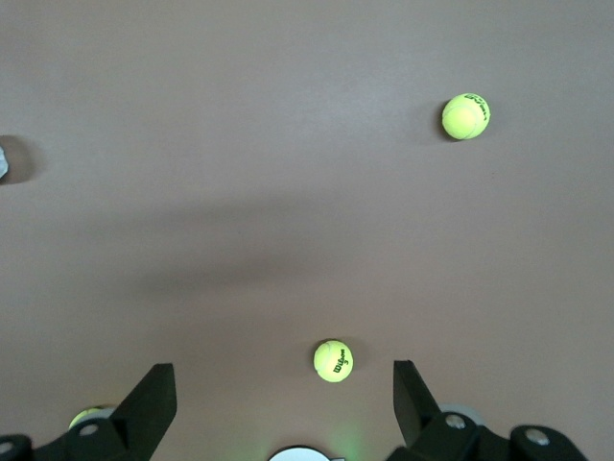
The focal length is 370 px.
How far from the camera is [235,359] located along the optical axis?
678 millimetres

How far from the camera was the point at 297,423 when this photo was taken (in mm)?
711

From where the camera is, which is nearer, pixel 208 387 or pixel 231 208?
pixel 231 208

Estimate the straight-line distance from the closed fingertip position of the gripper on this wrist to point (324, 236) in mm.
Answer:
468

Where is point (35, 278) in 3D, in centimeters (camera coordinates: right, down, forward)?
(-47.5, 8.0, 63.9)

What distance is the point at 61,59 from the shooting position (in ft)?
1.835

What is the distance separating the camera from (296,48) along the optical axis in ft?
1.835

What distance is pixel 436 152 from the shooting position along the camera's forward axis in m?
0.596

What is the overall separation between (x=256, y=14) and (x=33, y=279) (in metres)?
0.578

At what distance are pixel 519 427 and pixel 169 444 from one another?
31.11 inches

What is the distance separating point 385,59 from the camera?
0.564m

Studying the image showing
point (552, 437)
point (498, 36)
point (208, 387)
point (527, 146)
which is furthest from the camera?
point (208, 387)

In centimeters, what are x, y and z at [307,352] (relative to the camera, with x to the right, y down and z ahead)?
(-0.3, 22.0, 67.7)

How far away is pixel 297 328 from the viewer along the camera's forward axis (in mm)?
665

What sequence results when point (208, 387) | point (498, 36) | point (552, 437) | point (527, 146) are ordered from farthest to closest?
point (208, 387) > point (527, 146) > point (498, 36) > point (552, 437)

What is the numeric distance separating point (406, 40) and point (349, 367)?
20.90 inches

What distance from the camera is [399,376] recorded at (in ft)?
0.479

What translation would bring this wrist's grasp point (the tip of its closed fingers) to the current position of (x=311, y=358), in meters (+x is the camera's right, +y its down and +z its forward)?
(0.014, 0.172, 0.516)

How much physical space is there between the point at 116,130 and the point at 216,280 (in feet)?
0.956

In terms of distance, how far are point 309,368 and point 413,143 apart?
0.436 metres

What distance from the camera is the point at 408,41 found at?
0.558 meters

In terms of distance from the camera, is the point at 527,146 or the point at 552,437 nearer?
the point at 552,437

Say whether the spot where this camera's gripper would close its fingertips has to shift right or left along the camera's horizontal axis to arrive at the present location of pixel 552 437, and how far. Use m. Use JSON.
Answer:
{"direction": "right", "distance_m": 0.073}

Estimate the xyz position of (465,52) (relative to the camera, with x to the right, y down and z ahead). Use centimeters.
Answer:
(23.9, -27.4, 56.2)

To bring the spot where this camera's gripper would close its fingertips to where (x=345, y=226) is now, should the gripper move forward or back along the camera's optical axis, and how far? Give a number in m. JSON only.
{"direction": "forward", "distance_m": 0.459}

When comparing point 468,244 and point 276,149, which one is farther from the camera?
point 468,244

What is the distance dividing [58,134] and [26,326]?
1.144ft
